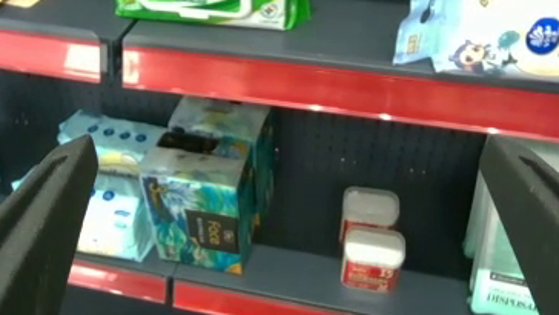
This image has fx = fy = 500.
> Looking at the picture, what's the actual width of the small white jar at (372,243)?
3.0 in.
> Range to the small white jar at (372,243)?
27.2 in.
